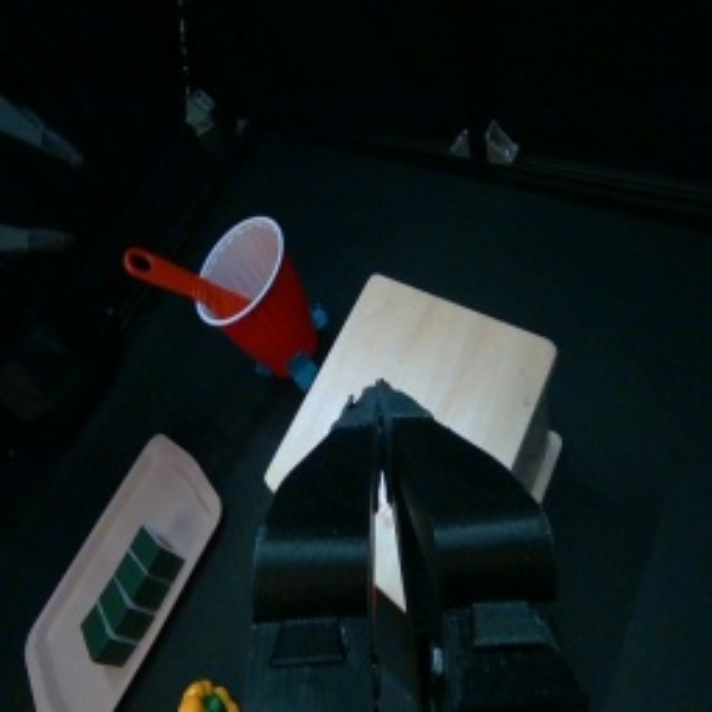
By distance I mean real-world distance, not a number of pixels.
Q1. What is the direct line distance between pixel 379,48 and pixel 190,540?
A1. I get 44.9 cm.

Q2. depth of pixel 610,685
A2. Its depth is about 27.1 cm.

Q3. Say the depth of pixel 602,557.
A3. It's roughly 30.2 cm from the lens.

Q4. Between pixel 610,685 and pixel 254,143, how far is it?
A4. Close to 73.0 cm.

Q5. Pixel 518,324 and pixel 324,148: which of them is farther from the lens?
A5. Pixel 324,148 is further.

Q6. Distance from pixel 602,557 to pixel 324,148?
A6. It comes to 54.0 cm.

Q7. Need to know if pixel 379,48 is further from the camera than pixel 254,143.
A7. No

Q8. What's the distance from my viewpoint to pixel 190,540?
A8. Depth: 45.5 cm.

